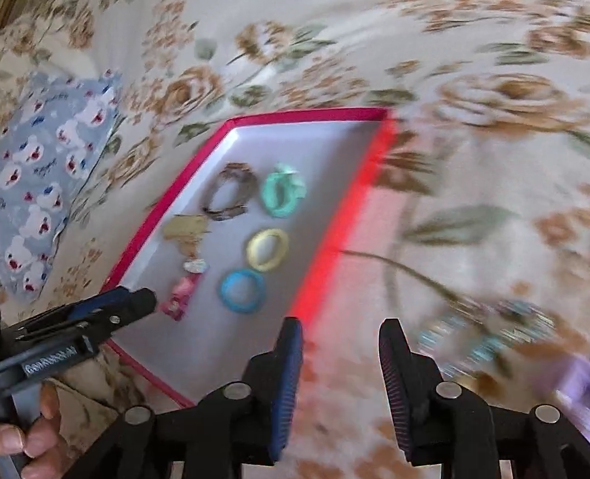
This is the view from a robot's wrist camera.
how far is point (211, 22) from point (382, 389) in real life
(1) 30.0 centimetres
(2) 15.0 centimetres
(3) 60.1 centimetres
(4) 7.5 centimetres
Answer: 3
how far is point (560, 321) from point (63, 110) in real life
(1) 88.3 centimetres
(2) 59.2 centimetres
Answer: 1
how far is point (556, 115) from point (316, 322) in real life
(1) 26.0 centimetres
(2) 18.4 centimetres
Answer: 1
